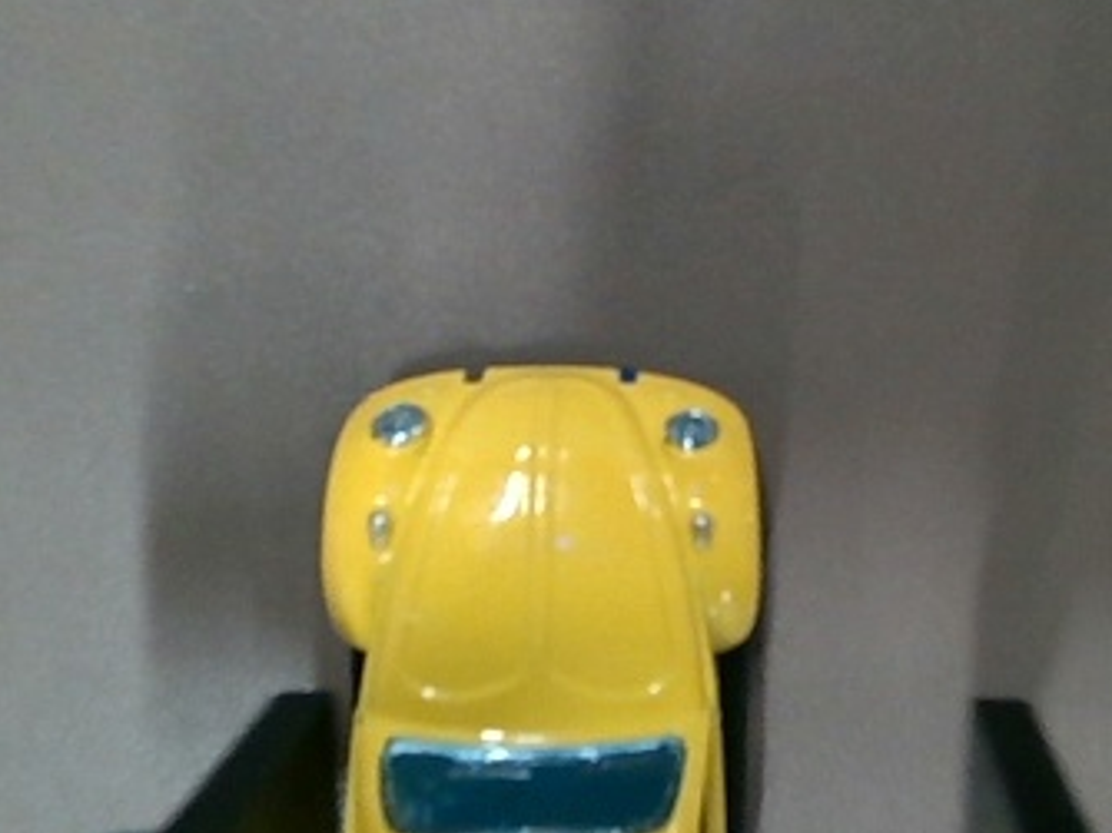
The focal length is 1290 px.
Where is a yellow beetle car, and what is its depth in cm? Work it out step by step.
Pixel: (546, 529)
Opposite edges: (356, 716), (718, 716)
Apparent size = 718 - 356 = 362 px
Actual size: about 3.6 cm
Distance from the camera = focal length * actual size / apparent size = 1290 * 3.6 / 362 = 12.8 cm
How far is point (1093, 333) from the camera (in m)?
0.159
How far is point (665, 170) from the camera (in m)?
0.153
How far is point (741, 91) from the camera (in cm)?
15.2
